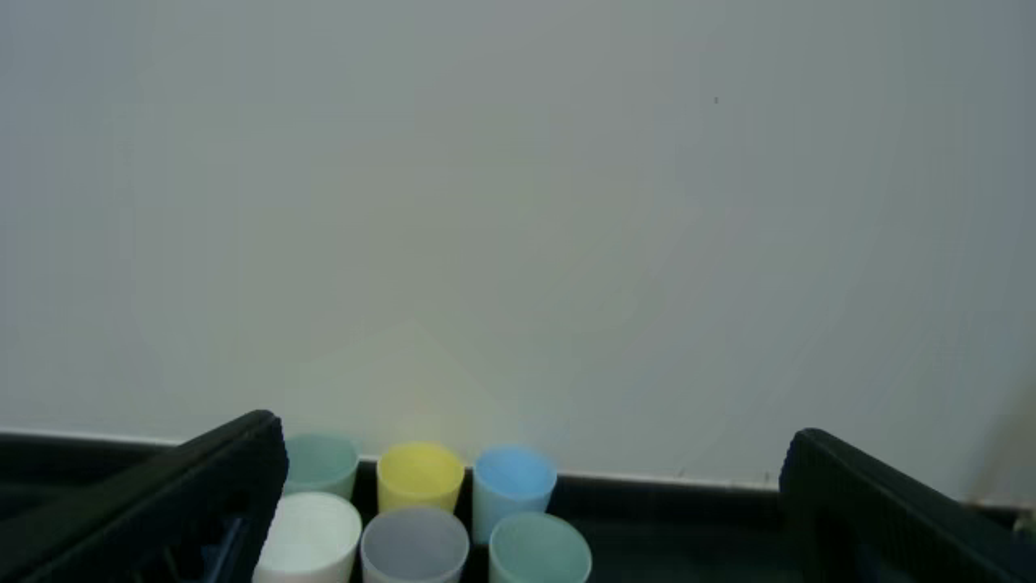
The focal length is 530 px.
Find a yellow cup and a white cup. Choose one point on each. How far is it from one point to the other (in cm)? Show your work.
Yellow cup: pixel (418, 467), depth ≈ 48.5 cm
White cup: pixel (308, 556), depth ≈ 36.8 cm
Gap in the image plane ≈ 6.3 cm
Depth gap = 48.5 - 36.8 = 11.7 cm
Straight-line distance = √(gap in the image plane² + depth gap²) = √(6.3² + 11.7²) = 13.3 cm
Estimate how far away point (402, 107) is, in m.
0.420
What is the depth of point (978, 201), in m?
0.475
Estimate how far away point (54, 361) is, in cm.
47.1
